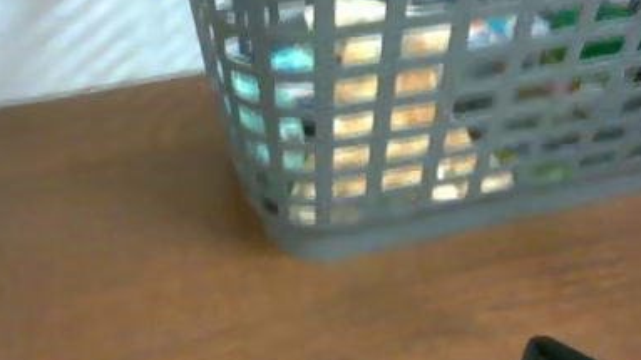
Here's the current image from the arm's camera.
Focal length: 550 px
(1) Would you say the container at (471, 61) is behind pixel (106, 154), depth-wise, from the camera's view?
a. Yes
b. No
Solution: b.
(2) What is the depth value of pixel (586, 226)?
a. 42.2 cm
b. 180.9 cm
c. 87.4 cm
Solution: a.
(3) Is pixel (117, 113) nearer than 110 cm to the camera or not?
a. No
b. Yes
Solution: b.
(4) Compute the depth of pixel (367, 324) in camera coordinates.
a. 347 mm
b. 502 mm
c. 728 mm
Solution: a.
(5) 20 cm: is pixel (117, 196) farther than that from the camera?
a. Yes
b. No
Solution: a.
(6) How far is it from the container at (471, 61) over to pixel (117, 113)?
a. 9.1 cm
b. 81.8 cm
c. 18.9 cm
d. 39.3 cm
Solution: d.
